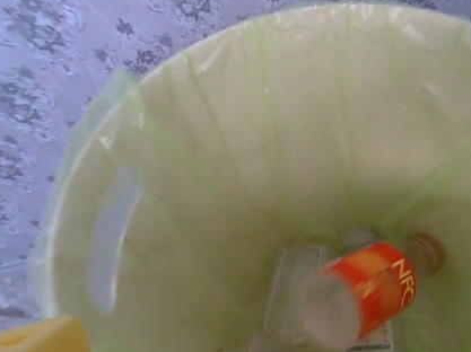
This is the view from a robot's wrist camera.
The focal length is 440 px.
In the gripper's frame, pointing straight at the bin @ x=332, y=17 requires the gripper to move up.
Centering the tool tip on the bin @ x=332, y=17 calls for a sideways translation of 0.8 inches right.
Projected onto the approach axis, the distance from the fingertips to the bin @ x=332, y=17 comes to 8.8 inches.
